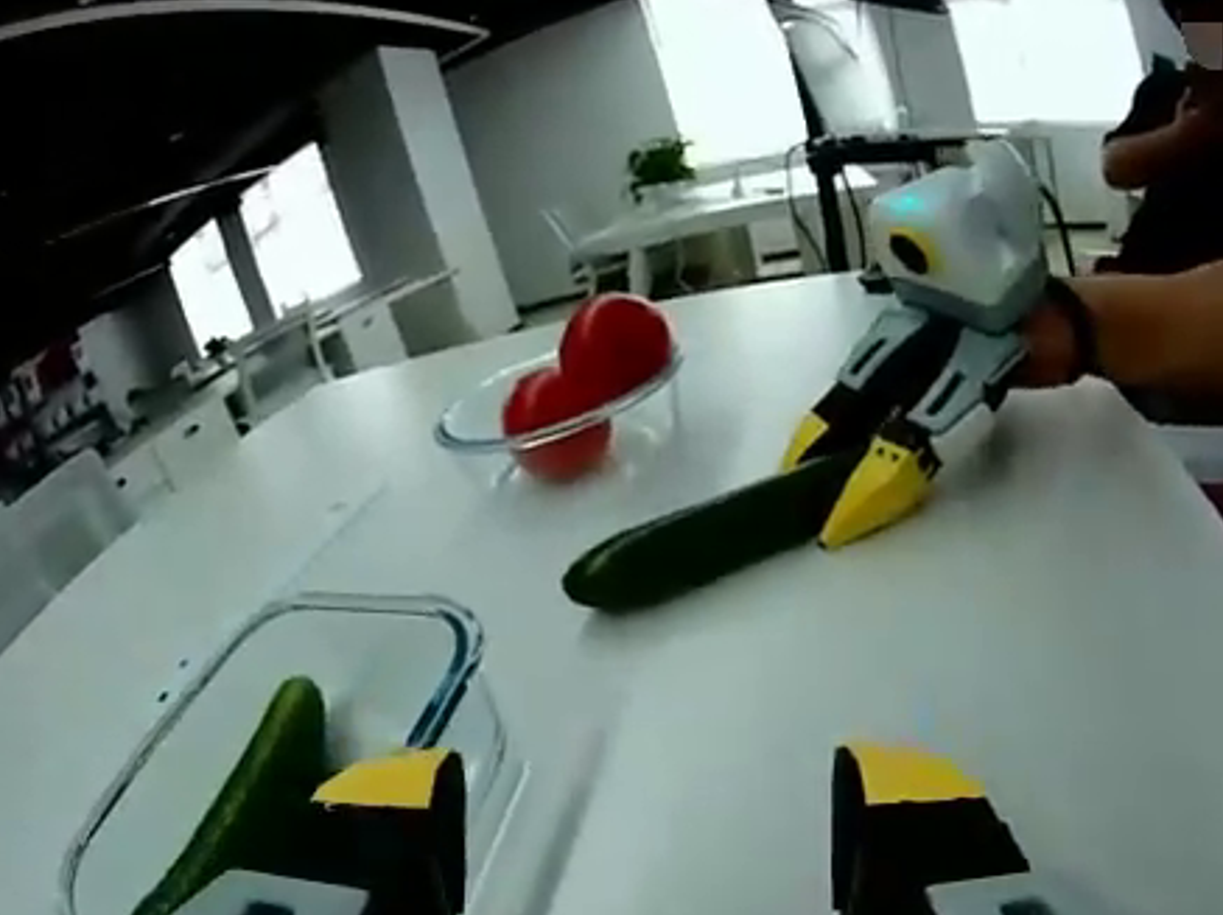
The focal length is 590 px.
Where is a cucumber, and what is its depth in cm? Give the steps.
Position in the image: (703, 541)
Edge pixels: (569, 595), (841, 491)
Span in pixels = sqrt((841 - 569)^2 + (595 - 491)^2) = 291 px
Physical span ≈ 13.2 cm
Depth = focal length * physical span / span in pixels = 590 * 13.2 / 291 = 26.8 cm
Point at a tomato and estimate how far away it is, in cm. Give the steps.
Position in the image: (617, 345)
Edge pixels: (581, 380), (654, 306)
Span in pixels = sqrt((654 - 581)^2 + (380 - 306)^2) = 104 px
Physical span ≈ 6.3 cm
Depth = focal length * physical span / span in pixels = 590 * 6.3 / 104 = 35.7 cm
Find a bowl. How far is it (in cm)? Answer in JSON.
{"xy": [474, 415], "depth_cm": 40.0}
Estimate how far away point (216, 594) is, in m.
0.386
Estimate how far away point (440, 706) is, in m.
0.153
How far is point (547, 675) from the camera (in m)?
0.236
